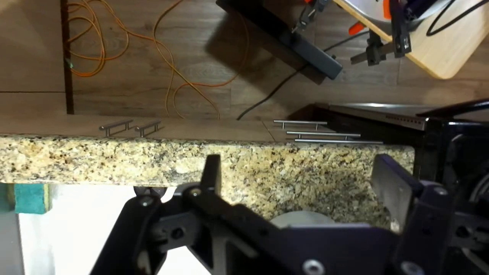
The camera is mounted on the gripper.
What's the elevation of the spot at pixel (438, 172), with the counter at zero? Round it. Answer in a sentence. Its height is 5 cm.
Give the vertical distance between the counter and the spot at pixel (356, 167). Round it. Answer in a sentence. Its height is 0 cm.
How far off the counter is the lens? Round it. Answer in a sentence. The camera is at 54 cm.
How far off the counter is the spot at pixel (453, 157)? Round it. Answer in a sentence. It's 5 cm up.
